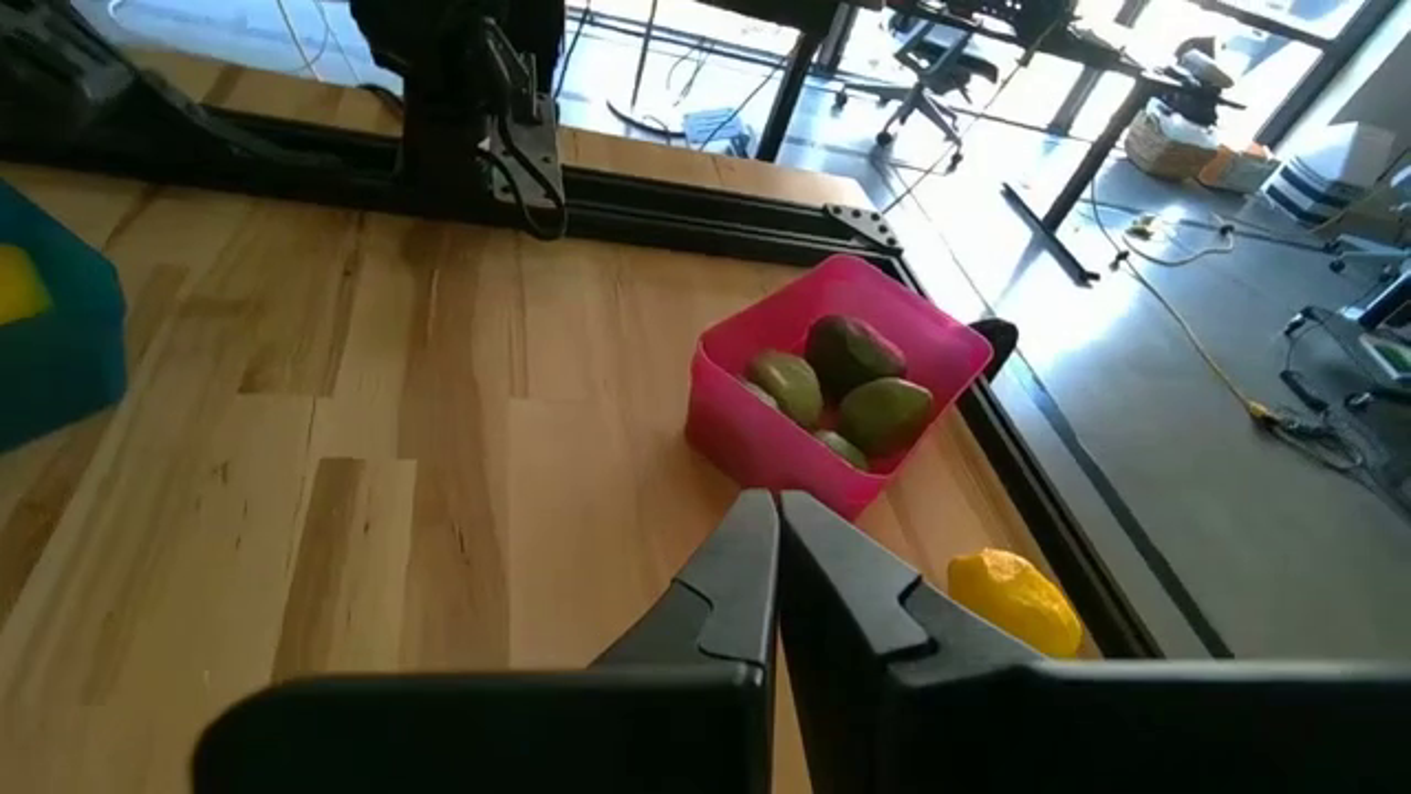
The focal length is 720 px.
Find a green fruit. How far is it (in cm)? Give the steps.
Pixel: (889, 415)
Edge pixels: (854, 443), (914, 384)
Size in the image = √((914 - 854)² + (443 - 384)²) = 84 px
Real size ≈ 4.9 cm
Depth = focal length × real size / size in the image = 720 × 4.9 / 84 = 42.0 cm
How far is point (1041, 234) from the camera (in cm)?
317.0
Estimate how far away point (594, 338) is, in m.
0.462
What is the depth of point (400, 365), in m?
0.398
